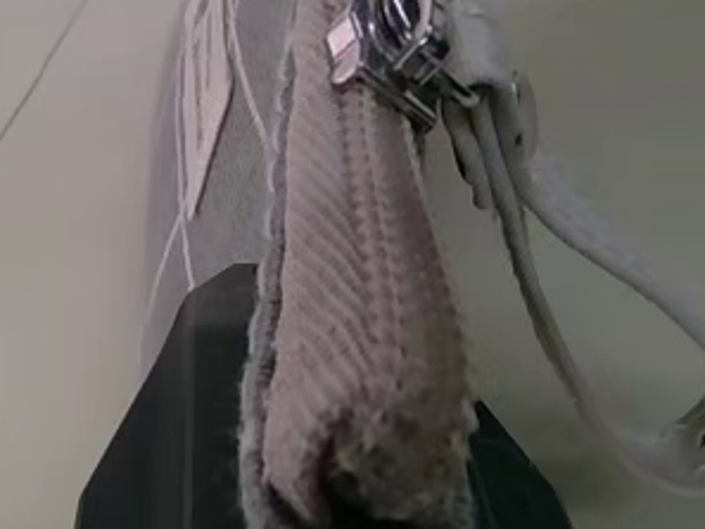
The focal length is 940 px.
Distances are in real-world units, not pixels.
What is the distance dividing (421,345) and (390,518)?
1.1 cm

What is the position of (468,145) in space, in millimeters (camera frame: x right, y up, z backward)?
(9, 10, -79)

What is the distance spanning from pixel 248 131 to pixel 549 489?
0.063m

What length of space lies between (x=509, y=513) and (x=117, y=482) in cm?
2.8

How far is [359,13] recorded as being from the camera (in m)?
0.071

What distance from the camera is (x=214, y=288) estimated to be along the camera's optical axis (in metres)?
0.082

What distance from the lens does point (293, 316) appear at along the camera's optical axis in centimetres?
6.3

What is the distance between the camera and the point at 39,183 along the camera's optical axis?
272 millimetres

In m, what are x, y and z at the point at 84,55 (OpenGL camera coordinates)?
(-0.091, 0.071, -0.309)

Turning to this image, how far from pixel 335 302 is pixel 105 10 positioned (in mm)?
290

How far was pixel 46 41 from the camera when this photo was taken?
32.8cm

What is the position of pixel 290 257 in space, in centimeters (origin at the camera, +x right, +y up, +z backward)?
(-0.4, 0.0, -6.5)

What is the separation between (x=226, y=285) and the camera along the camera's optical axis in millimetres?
82

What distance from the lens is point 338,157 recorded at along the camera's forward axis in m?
0.067

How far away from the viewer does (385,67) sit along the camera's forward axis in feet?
0.222

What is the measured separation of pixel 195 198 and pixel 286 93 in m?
0.057

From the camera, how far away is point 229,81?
0.411 feet
